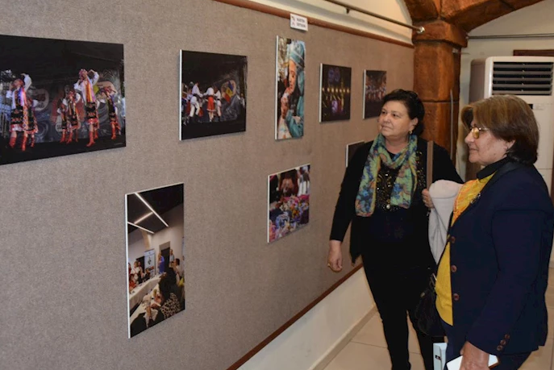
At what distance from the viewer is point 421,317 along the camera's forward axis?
1975 mm

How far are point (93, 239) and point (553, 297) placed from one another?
380 centimetres

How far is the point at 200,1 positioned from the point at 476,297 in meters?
1.25

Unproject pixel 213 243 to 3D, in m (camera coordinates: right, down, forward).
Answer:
(-0.23, 0.21, 2.07)

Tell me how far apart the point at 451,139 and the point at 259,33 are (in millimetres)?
2920

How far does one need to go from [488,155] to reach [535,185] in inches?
6.5

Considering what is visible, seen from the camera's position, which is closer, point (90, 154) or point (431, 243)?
point (90, 154)

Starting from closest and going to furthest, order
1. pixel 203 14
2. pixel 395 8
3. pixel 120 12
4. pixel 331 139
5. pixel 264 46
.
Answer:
pixel 120 12, pixel 203 14, pixel 264 46, pixel 331 139, pixel 395 8

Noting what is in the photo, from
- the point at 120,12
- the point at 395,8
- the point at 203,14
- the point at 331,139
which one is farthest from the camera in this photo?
the point at 395,8

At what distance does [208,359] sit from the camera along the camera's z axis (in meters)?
2.11

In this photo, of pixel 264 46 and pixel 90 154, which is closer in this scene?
pixel 90 154

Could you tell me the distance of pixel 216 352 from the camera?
215cm

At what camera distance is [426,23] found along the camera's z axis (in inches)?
166

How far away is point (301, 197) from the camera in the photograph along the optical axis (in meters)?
2.74

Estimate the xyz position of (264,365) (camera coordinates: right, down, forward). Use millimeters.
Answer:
(-57, 796, 2548)

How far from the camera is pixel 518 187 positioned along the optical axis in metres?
1.57

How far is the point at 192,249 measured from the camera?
6.42ft

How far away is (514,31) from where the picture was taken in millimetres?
4888

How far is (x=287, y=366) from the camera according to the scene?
2765mm

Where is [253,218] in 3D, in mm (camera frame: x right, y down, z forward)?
(-94, 136, 2320)

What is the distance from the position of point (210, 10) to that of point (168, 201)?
650mm

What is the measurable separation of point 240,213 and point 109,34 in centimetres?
93

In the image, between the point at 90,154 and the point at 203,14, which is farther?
the point at 203,14
